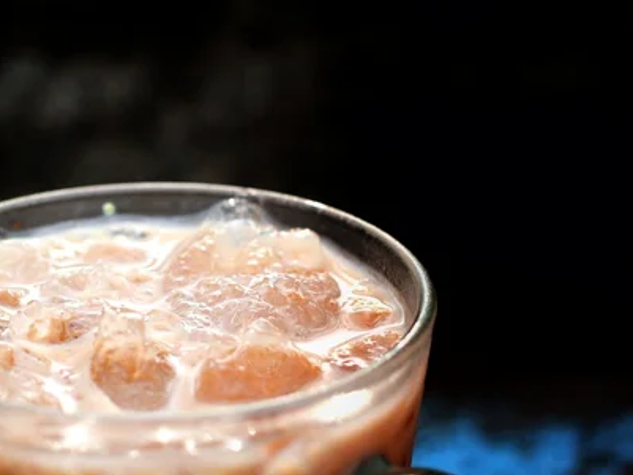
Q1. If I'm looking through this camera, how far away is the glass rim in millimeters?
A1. The glass rim sits about 184 mm away.

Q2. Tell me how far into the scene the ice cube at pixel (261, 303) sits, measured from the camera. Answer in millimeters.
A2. Somewhere near 224 mm.

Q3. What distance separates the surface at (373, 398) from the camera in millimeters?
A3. Somewhere near 195 mm.

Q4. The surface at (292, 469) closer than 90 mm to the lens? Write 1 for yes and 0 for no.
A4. 0

